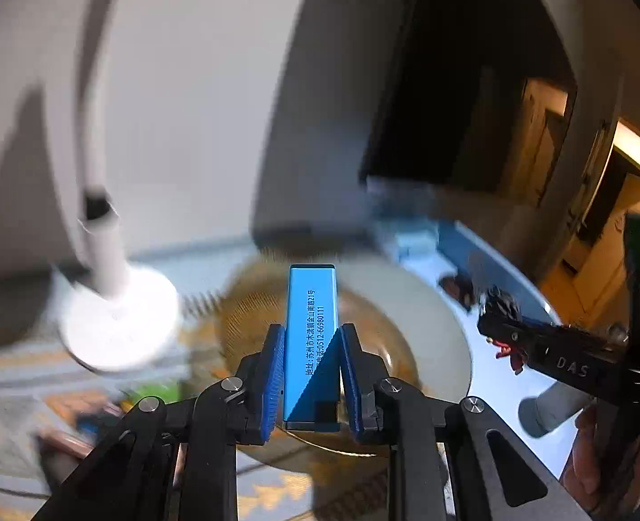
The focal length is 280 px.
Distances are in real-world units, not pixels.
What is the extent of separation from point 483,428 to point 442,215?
68.8cm

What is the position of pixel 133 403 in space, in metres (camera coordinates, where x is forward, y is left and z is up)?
(0.187, 0.172, -0.134)

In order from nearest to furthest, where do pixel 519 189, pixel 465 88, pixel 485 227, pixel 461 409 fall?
pixel 461 409 < pixel 465 88 < pixel 519 189 < pixel 485 227

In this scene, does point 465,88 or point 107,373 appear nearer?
point 107,373

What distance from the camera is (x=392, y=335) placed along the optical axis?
354 mm

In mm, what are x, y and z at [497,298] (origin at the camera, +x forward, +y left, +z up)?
(178, -137, -29)

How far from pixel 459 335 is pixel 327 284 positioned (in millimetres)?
235

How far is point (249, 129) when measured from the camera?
307 mm

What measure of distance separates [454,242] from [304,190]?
1.167 ft

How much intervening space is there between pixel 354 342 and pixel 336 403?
1.00 inches

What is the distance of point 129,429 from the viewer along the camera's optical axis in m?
0.05

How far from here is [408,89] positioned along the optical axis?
0.26 metres

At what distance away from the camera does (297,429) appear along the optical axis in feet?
0.30

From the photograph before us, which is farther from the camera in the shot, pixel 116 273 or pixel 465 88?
pixel 465 88

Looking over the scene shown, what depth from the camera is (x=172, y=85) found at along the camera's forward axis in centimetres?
22.3

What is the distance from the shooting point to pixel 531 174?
59.8 centimetres

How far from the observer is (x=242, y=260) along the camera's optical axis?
0.39 m

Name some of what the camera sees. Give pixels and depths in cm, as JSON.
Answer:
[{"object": "slim blue box", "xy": [312, 321], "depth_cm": 11.9}, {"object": "figurine", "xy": [501, 305], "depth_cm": 17.4}]
